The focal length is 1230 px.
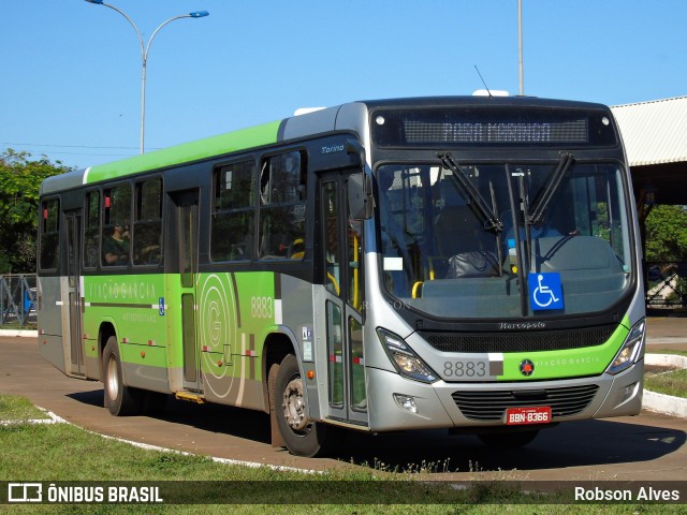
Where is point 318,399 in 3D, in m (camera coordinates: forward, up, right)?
(11.12, -1.29, -0.23)

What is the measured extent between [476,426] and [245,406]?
336 cm

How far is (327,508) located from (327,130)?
4110mm

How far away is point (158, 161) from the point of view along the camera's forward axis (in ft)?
50.5

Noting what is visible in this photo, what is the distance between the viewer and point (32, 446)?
39.5 ft

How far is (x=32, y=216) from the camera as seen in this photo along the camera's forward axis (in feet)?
155

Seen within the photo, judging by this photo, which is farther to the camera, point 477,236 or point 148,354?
point 148,354

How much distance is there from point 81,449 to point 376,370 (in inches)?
131

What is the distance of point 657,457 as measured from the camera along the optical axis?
11.3 meters

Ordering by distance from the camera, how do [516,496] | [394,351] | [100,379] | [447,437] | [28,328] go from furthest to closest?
1. [28,328]
2. [100,379]
3. [447,437]
4. [394,351]
5. [516,496]

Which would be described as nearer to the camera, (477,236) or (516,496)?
(516,496)

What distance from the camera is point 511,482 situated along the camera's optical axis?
30.1ft

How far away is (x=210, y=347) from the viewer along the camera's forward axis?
13695 millimetres

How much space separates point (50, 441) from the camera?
486 inches

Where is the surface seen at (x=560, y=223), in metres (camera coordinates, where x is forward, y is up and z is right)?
(10.53, 0.29, 1.86)

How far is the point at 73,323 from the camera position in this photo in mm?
18172

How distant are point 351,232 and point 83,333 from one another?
26.7 ft

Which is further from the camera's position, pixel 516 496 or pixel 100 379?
pixel 100 379

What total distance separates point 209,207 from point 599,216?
4815 millimetres

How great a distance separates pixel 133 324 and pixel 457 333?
6.99 m

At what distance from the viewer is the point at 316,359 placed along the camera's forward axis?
11.2 meters

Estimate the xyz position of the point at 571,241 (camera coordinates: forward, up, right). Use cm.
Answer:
(1052, 13, 195)

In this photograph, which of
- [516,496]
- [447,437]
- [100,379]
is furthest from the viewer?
[100,379]
